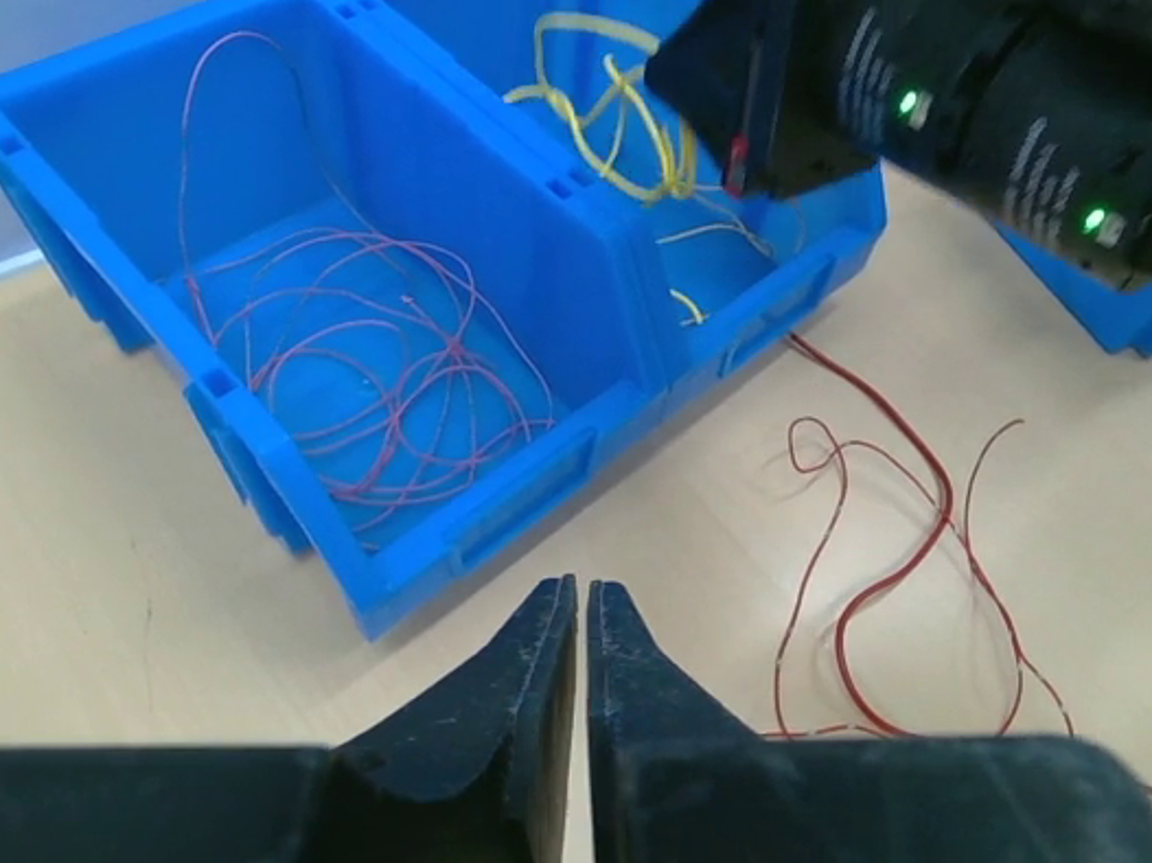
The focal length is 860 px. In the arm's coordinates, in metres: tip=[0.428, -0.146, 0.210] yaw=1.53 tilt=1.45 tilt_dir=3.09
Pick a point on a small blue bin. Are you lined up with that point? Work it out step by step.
Small blue bin: pixel (1146, 318)
Spot straight below the gripper: (556, 828)
Error right in the picture ≈ 0.293 m
Error up in the picture ≈ 0.244 m
Picture right, in the arm's axes = (cos(yaw), sin(yaw)) = (cos(1.53), sin(1.53)) = (0.041, 0.999)
Picture up, in the arm's axes = (-sin(yaw), cos(yaw)) = (-0.999, 0.041)
Move = error right × picture right + error up × picture up = 0.293 × (0.041, 0.999) + 0.244 × (-0.999, 0.041) = (-0.232, 0.303) m
Target = tip + move = (0.428, -0.146) + (-0.232, 0.303) = (0.196, 0.157) m
Length of the move = √((-0.232)² + 0.303²) = 0.382 m
Lined up (within 0.02 m)? 0.382 ≥ 0.02, so no
